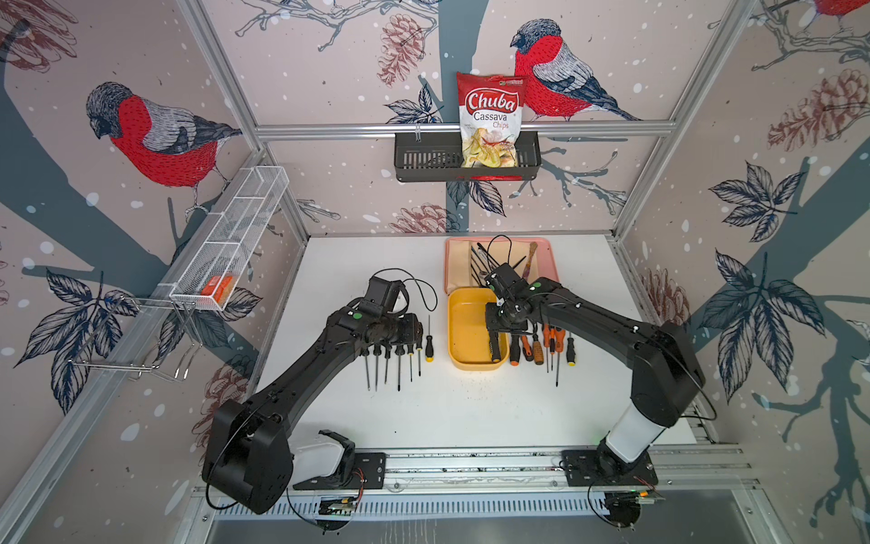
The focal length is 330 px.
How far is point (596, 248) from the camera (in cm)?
119.4
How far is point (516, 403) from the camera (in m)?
0.850
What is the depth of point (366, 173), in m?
1.092
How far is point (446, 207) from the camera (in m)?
1.215
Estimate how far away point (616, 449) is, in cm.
62.9
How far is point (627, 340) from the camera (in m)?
0.489
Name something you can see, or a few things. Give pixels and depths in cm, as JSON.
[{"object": "large yellow black screwdriver", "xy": [419, 344], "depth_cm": 94.3}, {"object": "black orange stubby screwdriver", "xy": [515, 352], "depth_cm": 90.9}, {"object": "slim black yellow-capped screwdriver", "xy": [430, 358], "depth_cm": 90.7}, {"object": "amber handle black screwdriver", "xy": [538, 357], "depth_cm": 90.5}, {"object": "black yellow screwdriver in box", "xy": [410, 347], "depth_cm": 93.6}, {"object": "black ribbed handle screwdriver", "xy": [387, 355], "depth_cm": 92.1}]
